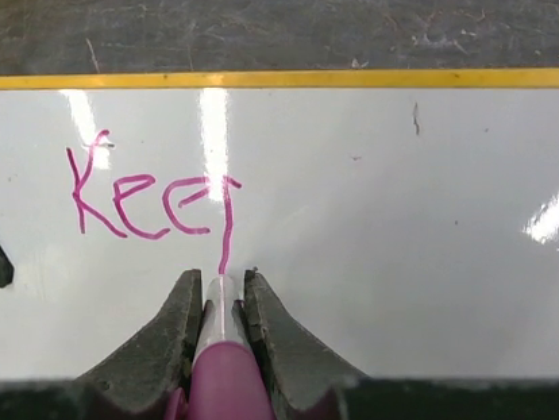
The point at 178,247 sits deeper in the scene than the point at 529,228, by 1.7 in.
Seen from the camera, the point at 174,39 lies at a depth of 16.8 in.
A straight line from the point at 24,124 to the point at 174,39 would be 8.8 in long.
Measured from the camera, the point at 6,96 sits behind the point at 239,373 by 5.6 in.
A straight line from the point at 178,247 to the point at 474,38 would be 10.1 in long.
The real-world distance between the point at 6,96 and the point at 239,373 is approximately 7.9 in.
The z-distance from the camera to the point at 474,38 is 14.2 in.
